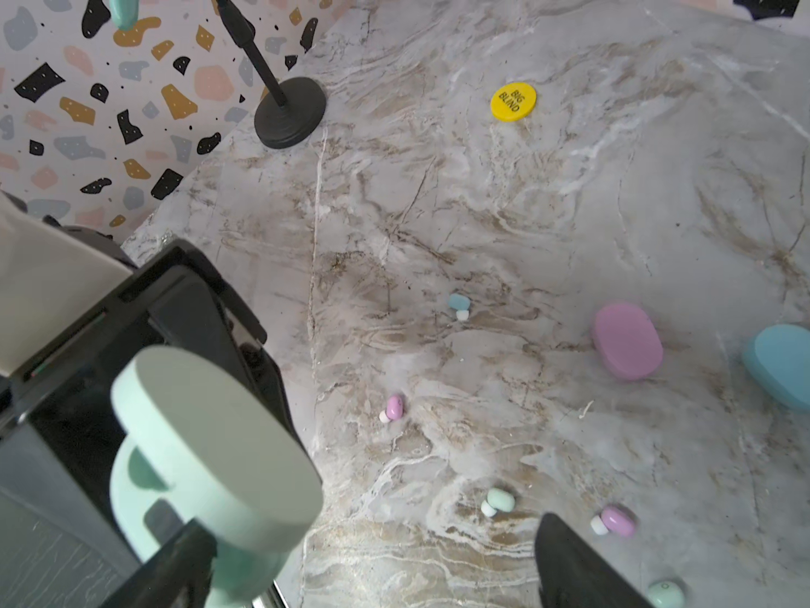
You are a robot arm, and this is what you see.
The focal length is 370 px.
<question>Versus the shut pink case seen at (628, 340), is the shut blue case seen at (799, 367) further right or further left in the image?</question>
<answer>Right.</answer>
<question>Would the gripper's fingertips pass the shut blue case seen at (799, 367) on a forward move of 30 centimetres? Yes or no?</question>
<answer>Yes.</answer>
